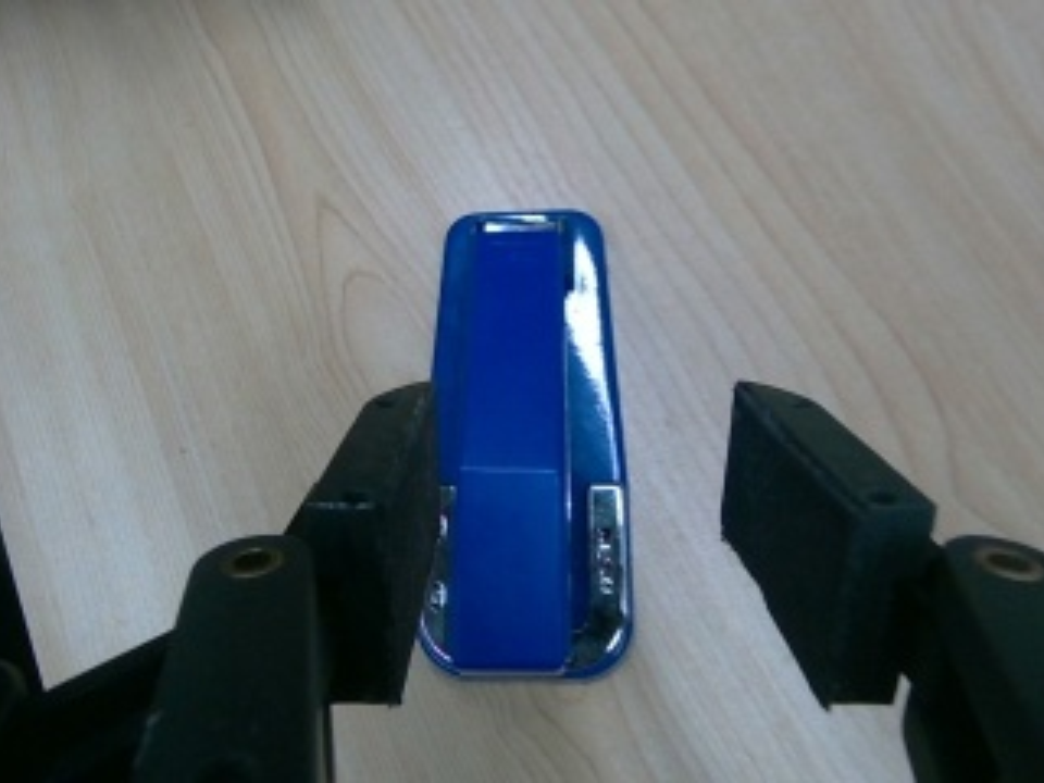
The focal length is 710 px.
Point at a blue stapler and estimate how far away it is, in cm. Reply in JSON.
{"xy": [526, 601], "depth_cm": 17.0}
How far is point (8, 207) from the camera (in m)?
0.244
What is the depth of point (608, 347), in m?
0.205
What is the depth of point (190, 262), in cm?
23.3
